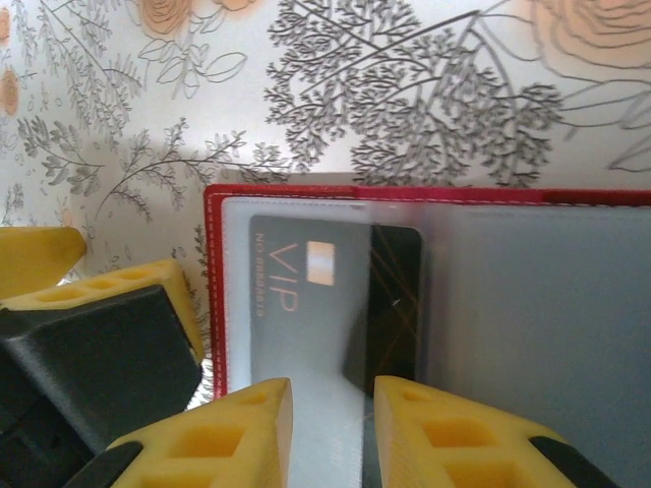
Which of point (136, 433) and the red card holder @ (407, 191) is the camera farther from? When point (136, 433) and the red card holder @ (407, 191) are compared by camera distance, the farther is the red card holder @ (407, 191).
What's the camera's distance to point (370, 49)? In this image, the depth of point (370, 49) is roughly 3.9 inches.
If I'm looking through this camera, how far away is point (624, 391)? By my estimate, point (624, 391) is 2.9 inches from the camera.
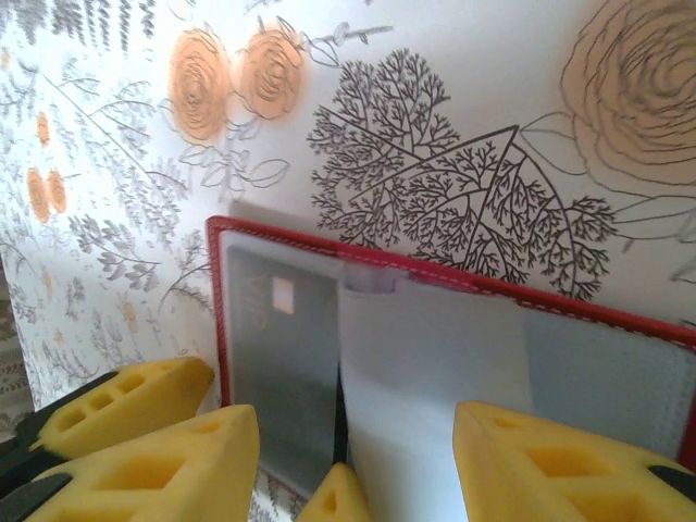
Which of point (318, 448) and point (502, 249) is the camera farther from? When point (318, 448) and point (502, 249) are compared by camera distance, the farther is point (318, 448).
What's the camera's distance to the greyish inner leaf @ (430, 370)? In this image, the depth of the greyish inner leaf @ (430, 370) is roughly 4.3 inches.
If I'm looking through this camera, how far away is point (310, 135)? By my estimate, point (310, 135) is 5.0 inches from the camera.
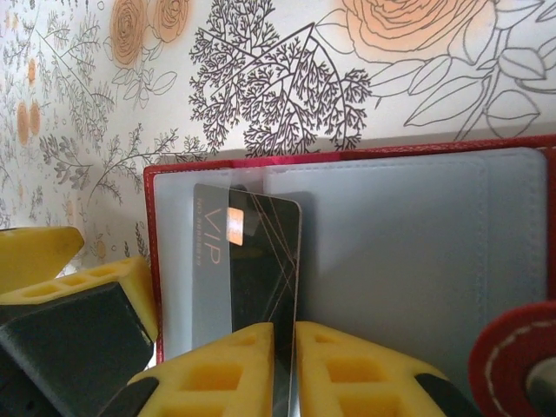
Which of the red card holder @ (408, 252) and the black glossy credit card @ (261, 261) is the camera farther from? When the red card holder @ (408, 252) and the black glossy credit card @ (261, 261) are compared by camera distance, the farther is the black glossy credit card.
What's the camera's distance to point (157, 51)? In this image, the depth of point (157, 51) is roughly 6.1 inches.
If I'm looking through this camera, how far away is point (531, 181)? By my estimate, point (531, 181) is 2.5 inches from the camera.
